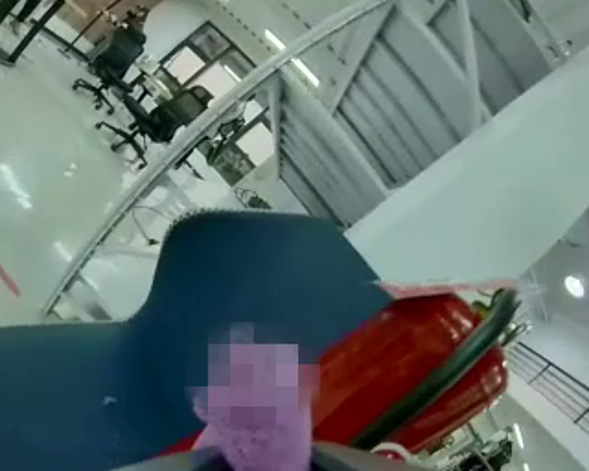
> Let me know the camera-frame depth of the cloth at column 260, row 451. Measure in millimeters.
Approximately 69 millimetres
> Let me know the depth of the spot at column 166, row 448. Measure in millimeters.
Approximately 267 millimetres
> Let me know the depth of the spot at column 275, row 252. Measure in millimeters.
Approximately 417 millimetres
